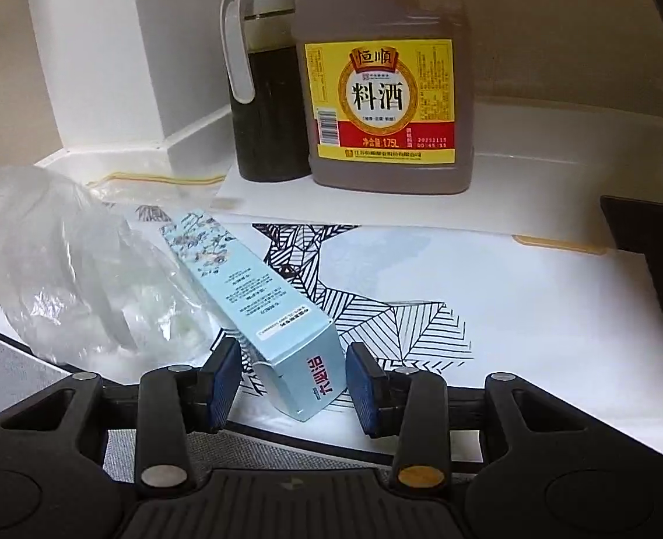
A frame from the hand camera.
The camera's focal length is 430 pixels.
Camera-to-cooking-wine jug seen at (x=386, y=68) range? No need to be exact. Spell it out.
Two hundred ninety-six millimetres.
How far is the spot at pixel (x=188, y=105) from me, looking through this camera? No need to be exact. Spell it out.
Three hundred eighty millimetres.
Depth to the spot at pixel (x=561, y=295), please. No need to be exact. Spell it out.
Two hundred millimetres.
